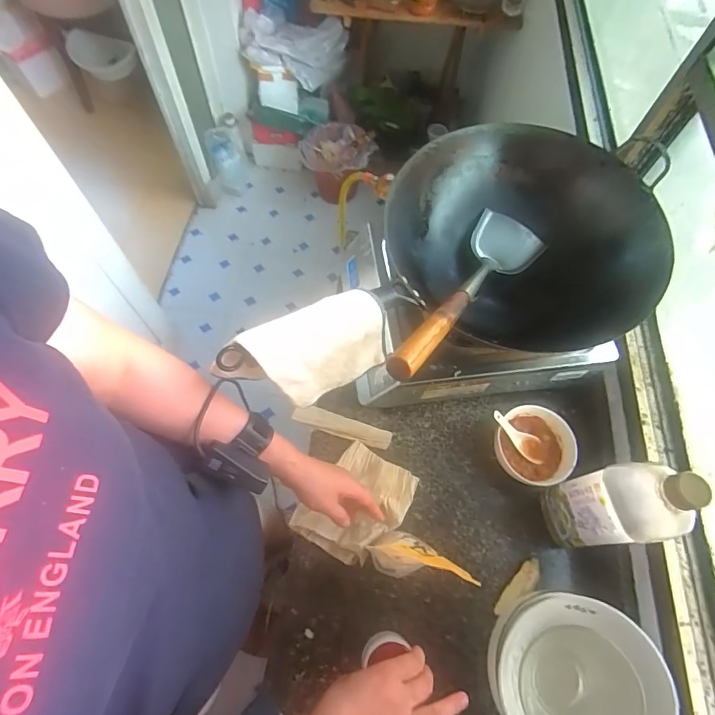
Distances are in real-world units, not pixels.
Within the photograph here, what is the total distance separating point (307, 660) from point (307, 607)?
5.8cm

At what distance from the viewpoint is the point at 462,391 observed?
0.631m

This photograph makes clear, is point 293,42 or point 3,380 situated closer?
point 3,380

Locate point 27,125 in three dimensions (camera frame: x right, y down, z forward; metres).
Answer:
(-0.619, -0.435, 0.795)

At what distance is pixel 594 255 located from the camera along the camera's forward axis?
0.555m

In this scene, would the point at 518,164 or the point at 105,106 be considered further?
the point at 105,106

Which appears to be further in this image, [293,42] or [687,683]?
[293,42]

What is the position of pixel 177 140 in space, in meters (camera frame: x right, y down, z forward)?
(-0.655, -0.787, 1.542)

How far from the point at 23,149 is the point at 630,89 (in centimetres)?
122.5

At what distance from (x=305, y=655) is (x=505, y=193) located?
27.36 inches

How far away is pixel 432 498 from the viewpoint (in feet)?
2.050

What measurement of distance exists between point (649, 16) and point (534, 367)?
0.922m

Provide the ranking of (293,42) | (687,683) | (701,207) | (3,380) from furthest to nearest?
1. (293,42)
2. (701,207)
3. (687,683)
4. (3,380)

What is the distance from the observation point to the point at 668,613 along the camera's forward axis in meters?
0.480

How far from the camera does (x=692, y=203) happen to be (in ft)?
1.938

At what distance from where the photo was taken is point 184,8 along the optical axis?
134.4 cm

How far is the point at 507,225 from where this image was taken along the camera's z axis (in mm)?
637

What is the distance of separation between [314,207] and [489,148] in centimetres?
127.4

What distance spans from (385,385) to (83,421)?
415 mm

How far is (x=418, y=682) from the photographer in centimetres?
43.2

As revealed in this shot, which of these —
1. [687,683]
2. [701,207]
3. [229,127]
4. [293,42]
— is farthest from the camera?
[229,127]

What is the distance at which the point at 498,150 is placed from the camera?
0.617 metres

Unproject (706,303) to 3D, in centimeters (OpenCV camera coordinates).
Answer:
(43.8, -6.8, 53.2)
